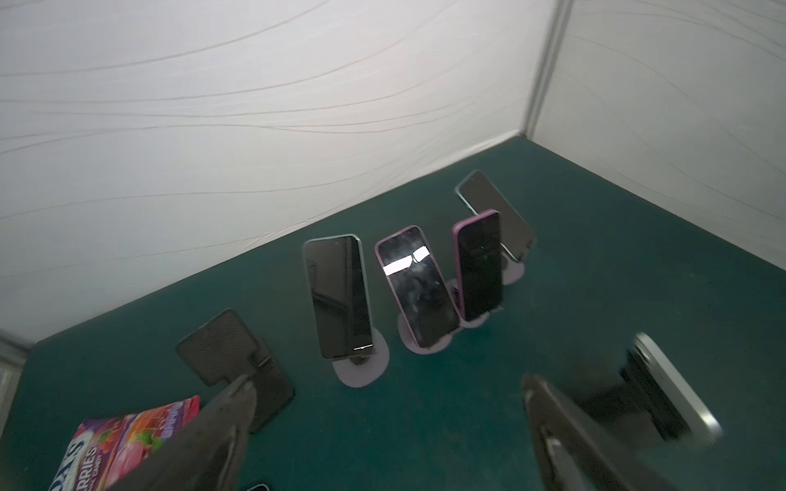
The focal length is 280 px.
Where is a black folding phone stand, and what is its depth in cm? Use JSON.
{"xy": [222, 352], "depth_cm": 33.8}
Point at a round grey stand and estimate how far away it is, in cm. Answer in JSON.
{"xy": [356, 375], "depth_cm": 39.4}
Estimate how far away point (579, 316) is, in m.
0.430
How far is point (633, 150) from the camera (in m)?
0.623
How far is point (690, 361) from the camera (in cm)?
37.3
